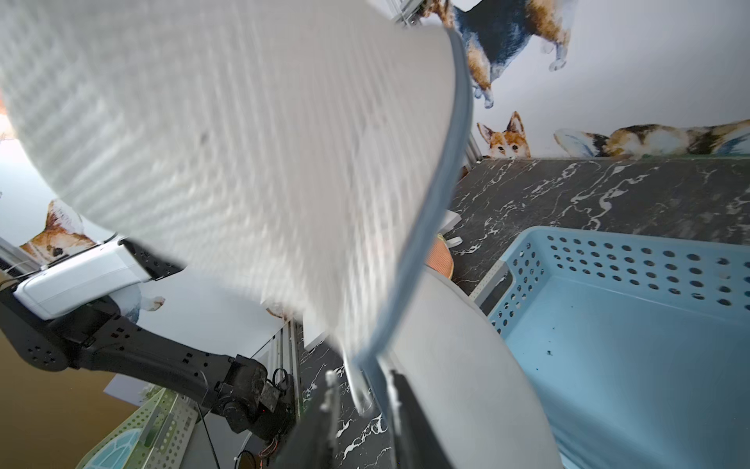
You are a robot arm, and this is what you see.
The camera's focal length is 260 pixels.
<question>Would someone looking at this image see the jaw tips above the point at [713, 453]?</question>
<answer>yes</answer>
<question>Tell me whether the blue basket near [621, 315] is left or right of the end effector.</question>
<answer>right</answer>
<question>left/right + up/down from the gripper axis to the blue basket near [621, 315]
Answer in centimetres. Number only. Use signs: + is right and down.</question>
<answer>(28.7, 11.6)</answer>
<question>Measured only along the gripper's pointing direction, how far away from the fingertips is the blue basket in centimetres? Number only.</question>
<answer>16.7</answer>
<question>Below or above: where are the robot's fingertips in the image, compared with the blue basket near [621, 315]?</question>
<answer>below</answer>
